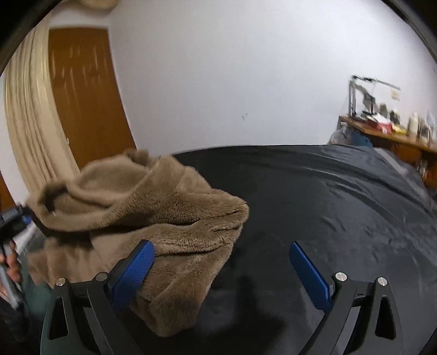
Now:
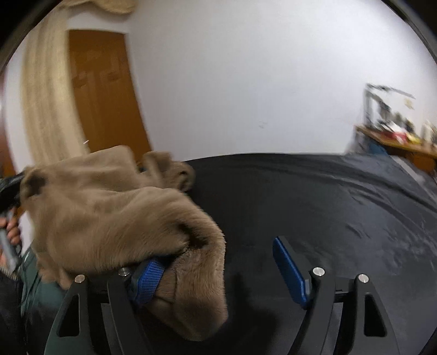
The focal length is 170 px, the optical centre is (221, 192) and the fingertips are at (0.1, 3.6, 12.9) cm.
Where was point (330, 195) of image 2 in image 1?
[307, 188]
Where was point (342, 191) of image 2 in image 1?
[319, 184]
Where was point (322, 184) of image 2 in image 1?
[299, 177]
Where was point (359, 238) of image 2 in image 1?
[335, 232]
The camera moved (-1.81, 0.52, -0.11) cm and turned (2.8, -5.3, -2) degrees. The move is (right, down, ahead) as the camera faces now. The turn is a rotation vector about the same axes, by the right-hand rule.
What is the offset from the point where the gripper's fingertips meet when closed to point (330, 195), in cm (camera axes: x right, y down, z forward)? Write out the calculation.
In image 1: (307, 188)
Lens distortion: too large to triangulate
Depth ~ 21.5 cm
Right of the camera ~ 16.2 cm
Down from the camera ~ 0.4 cm
From the fingertips = (right, down, depth) - fingertips = (16.2, 0.4, 21.5) - (0.1, 3.6, 12.9) = (16.1, -3.2, 8.6) cm
If I closed now, would that point be between the fingertips? no
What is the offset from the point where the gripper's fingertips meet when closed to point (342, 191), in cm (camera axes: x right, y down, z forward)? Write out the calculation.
In image 1: (319, 184)
Lens distortion: too large to triangulate
Depth ~ 21.8 cm
Right of the camera ~ 19.1 cm
Down from the camera ~ 0.0 cm
From the fingertips = (right, down, depth) - fingertips = (19.1, 0.0, 21.8) - (0.1, 3.6, 12.9) = (19.0, -3.6, 8.9) cm
If I closed now, would that point be between the fingertips? no
